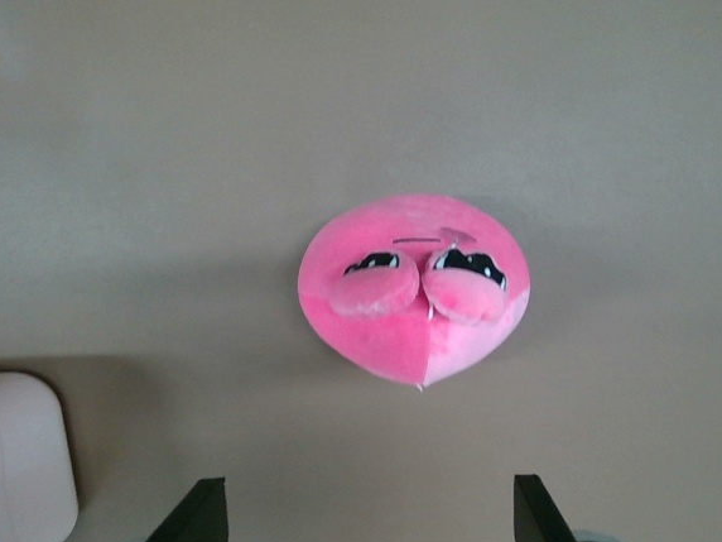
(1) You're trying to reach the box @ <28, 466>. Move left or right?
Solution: left
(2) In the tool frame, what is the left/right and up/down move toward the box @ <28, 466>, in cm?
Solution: left: 33.0 centimeters and down: 12.0 centimeters
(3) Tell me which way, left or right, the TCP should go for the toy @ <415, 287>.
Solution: right
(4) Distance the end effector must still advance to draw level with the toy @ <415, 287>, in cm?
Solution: ~14.4 centimeters
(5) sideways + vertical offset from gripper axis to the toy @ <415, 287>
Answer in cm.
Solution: right: 2.0 centimeters and up: 5.4 centimeters
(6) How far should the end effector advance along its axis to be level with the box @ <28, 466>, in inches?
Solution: ~10.6 inches
